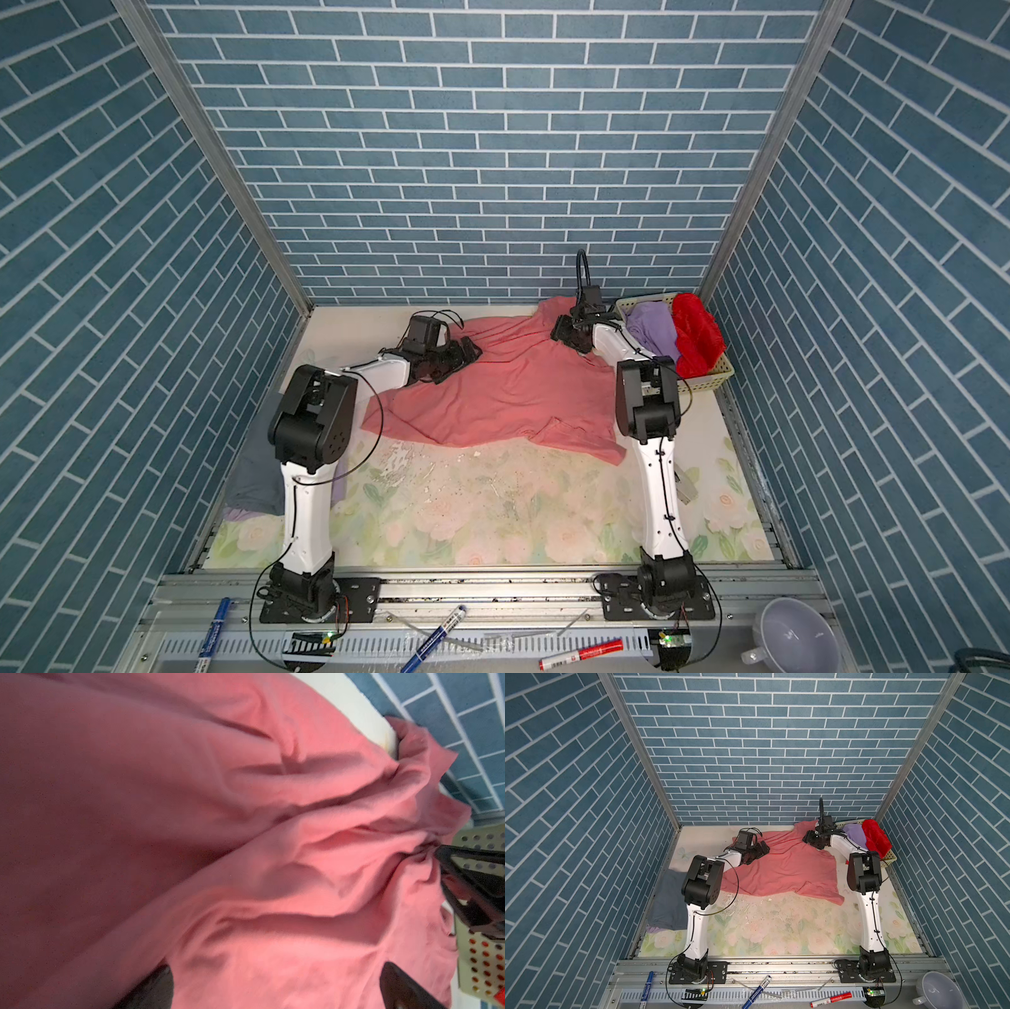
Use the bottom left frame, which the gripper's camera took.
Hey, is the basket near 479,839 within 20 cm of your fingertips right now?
no
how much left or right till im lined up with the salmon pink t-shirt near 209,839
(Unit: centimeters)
left by 3.5 cm
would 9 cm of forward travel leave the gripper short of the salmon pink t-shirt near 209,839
no
